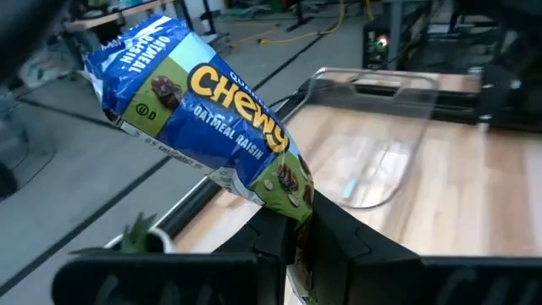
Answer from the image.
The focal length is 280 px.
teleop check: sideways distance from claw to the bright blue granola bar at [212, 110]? Left: 2.6 centimetres.
